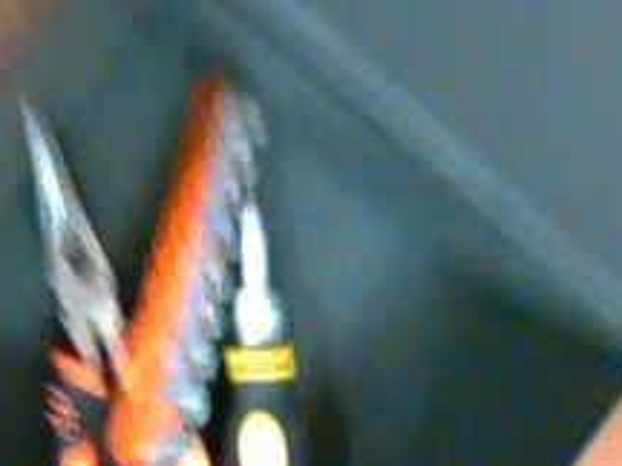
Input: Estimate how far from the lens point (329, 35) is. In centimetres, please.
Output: 22.7 cm.
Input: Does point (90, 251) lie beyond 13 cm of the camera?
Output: Yep.
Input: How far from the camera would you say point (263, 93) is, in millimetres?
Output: 291 mm.
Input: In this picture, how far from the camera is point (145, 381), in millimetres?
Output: 281 mm.
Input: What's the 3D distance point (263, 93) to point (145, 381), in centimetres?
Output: 9.5 cm.
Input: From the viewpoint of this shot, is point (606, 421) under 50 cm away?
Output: Yep.
